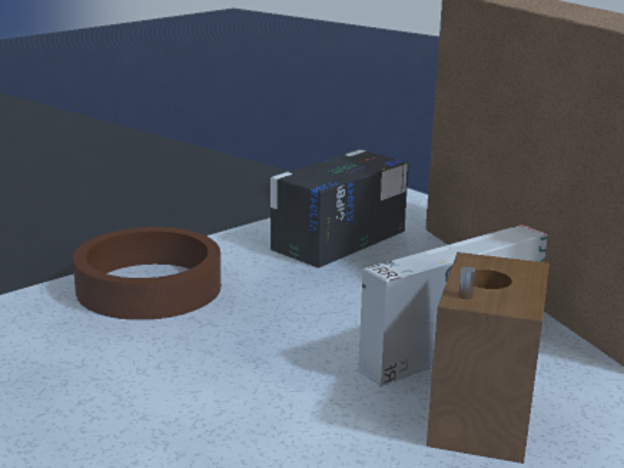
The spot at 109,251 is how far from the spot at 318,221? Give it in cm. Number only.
13.8

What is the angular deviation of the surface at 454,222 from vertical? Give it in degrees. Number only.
0

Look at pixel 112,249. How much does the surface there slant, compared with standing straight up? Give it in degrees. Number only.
0

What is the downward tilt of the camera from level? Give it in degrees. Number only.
21

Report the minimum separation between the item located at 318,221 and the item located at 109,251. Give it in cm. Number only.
5.4

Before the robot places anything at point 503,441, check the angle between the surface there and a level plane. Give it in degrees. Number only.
90

